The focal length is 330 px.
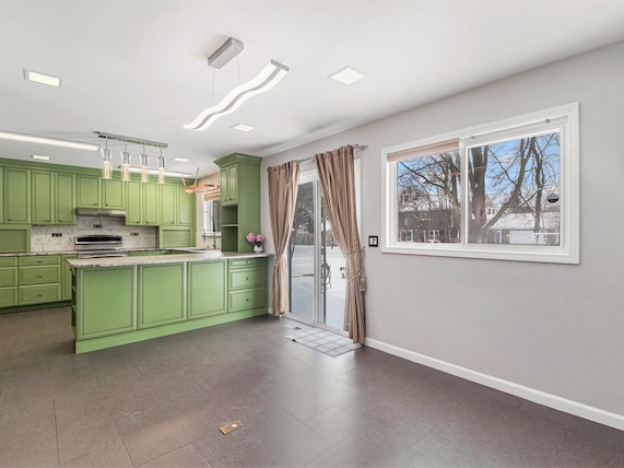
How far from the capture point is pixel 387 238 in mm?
3575

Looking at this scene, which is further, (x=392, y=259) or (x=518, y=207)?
(x=392, y=259)

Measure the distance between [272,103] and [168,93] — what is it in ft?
3.12

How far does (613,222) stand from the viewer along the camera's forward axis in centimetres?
220

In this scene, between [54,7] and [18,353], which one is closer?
[54,7]

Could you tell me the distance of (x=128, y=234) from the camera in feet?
22.9

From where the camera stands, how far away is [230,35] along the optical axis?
6.91 feet

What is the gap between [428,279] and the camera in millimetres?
3207

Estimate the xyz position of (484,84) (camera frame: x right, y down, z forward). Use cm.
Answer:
(147, -127, 280)

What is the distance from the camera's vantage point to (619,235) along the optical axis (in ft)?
7.15

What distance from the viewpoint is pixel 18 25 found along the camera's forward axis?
6.56 ft

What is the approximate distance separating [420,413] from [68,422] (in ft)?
7.90

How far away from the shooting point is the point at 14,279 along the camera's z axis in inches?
209

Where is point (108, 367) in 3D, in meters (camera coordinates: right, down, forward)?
(-1.93, 1.27, 3.12)

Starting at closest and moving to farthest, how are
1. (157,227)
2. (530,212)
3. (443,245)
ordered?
1. (530,212)
2. (443,245)
3. (157,227)

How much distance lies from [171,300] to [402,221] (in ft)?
9.83

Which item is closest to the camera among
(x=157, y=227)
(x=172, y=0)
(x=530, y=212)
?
(x=172, y=0)

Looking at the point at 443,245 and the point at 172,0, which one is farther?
the point at 443,245

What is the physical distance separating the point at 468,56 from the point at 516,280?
1.74 meters

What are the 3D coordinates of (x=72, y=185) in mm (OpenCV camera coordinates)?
(-4405, -897, 6048)

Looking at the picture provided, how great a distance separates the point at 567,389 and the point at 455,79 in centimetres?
250

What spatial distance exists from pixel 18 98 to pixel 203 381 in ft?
10.2

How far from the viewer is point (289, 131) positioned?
4155 millimetres
